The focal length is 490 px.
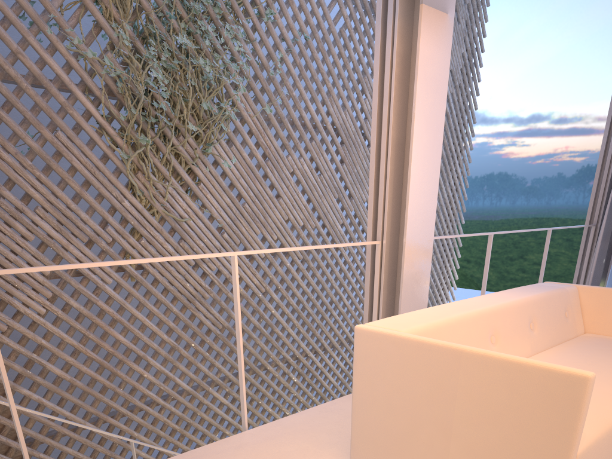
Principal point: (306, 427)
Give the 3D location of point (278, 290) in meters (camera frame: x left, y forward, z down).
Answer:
(0.19, 3.43, -0.95)

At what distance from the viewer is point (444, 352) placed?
3.08 ft

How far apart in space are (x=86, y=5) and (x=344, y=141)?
185cm

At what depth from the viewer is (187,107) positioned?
2.47m

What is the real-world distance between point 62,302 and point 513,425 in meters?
3.67

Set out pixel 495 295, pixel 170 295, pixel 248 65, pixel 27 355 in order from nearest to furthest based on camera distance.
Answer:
pixel 495 295 → pixel 27 355 → pixel 248 65 → pixel 170 295

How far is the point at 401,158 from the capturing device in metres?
1.51

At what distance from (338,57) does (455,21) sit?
1575 mm

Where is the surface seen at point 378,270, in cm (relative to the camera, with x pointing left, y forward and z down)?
(-24, 162, -52)

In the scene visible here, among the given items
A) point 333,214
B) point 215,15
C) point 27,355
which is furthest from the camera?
point 333,214

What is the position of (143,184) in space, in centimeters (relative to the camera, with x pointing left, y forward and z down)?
(81, 246, -121)

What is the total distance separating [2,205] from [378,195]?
156cm

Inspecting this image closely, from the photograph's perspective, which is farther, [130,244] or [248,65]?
[248,65]

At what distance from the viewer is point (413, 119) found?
4.54 ft

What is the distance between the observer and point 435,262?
489 cm

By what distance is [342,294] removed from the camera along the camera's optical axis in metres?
3.89

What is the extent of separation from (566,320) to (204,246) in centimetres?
201

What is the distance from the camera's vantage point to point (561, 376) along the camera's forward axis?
0.79m

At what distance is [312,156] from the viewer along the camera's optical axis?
327 cm

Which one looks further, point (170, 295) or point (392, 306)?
point (170, 295)

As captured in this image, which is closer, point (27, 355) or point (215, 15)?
point (27, 355)

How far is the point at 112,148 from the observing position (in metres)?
2.34

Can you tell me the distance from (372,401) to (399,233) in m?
0.77
